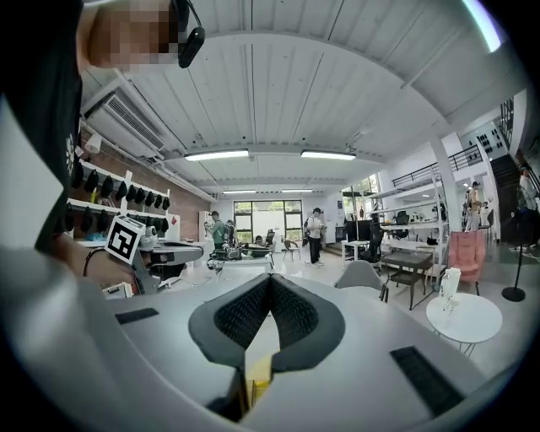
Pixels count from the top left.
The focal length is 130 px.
Q1. Please identify which of pixel (340, 102) and pixel (328, 238) is nearest the camera. Format: JSON
A1. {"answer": "pixel (340, 102)"}

Q2. Which is the closer of the two, pixel (288, 234) or pixel (245, 174)? Format: JSON
A2. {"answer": "pixel (245, 174)"}

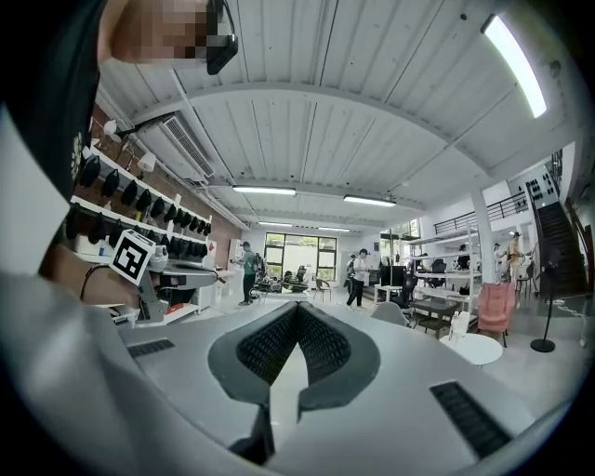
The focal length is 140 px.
Q3. Please identify which of pixel (184, 135) and pixel (294, 163) is nearest the camera. Format: JSON
A3. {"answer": "pixel (184, 135)"}

Q4. Which is the closer of the two, pixel (257, 127) or pixel (187, 240)? Format: JSON
A4. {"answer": "pixel (257, 127)"}

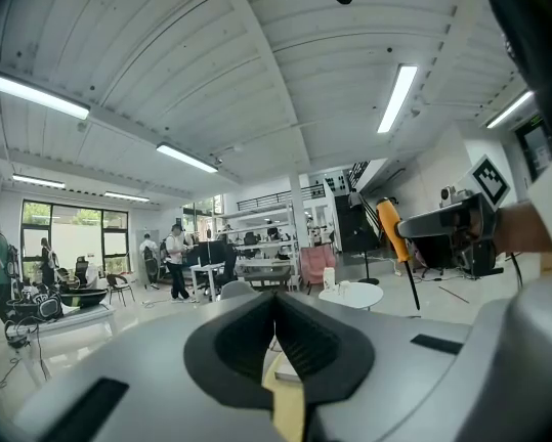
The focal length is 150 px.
Q5. Please identify which of pixel (305, 135) and pixel (225, 85) is nearest the camera. Format: JSON
A5. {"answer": "pixel (225, 85)"}

Q6. Which is the closer of the two, pixel (273, 120) or pixel (332, 156)? Format: JSON
A6. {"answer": "pixel (273, 120)"}

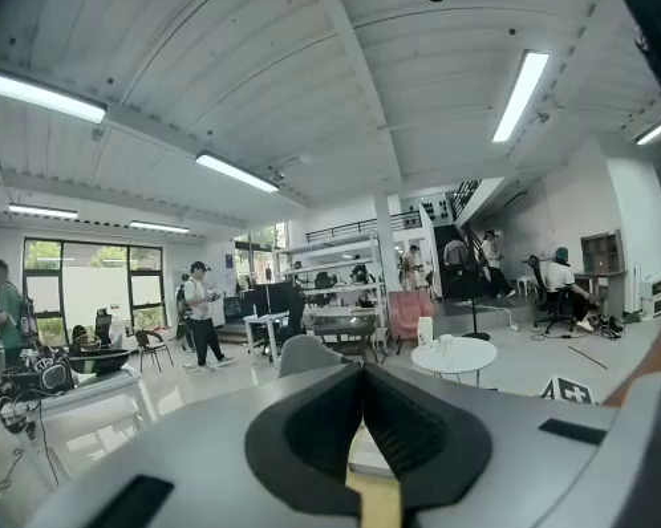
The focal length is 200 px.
Q7. Please identify which of pixel (380, 317) and pixel (524, 356) is nearest the camera. Format: JSON
A7. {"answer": "pixel (524, 356)"}

Q8. Which is the closer of the two, pixel (393, 271) or pixel (359, 117)? Format: JSON
A8. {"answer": "pixel (359, 117)"}

